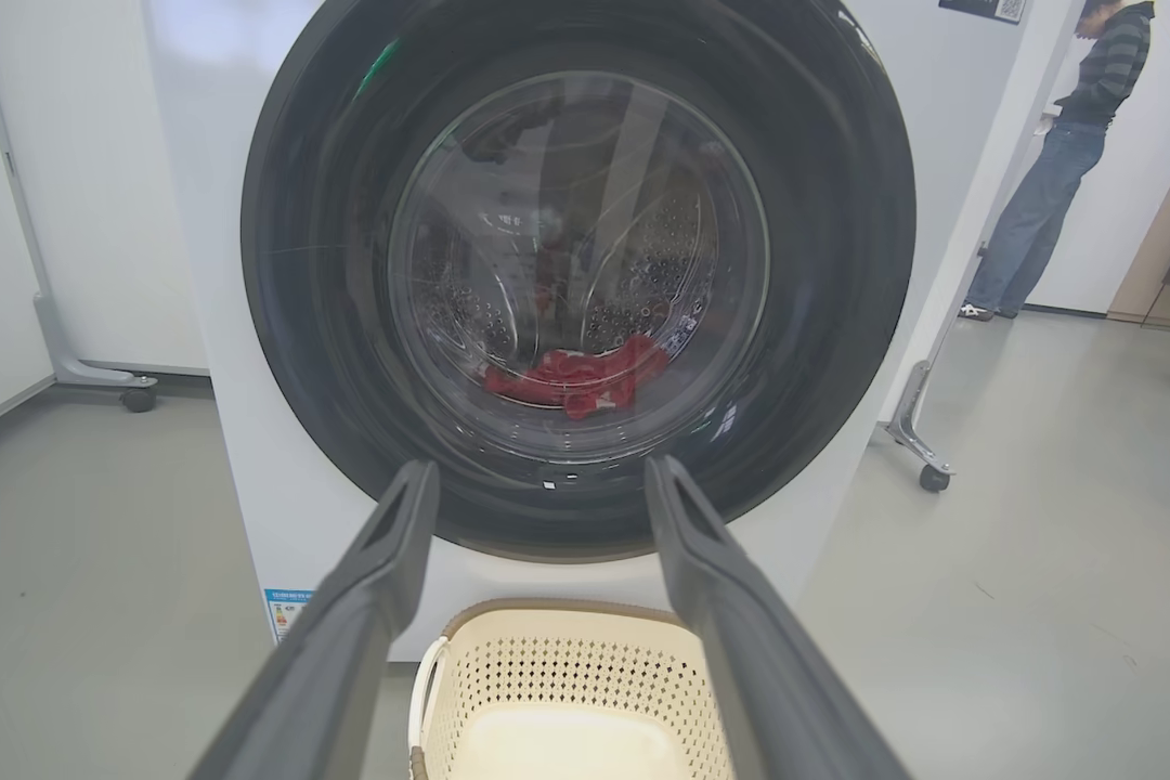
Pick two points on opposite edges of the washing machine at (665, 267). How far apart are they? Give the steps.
True size ≈ 49.3 cm
Opposite edges: (205, 343), (915, 227)
Apparent size = √((915 - 205)² + (343 - 227)²) = 719 px
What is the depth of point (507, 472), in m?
0.435
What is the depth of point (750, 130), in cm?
34.7
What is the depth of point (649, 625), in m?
0.508
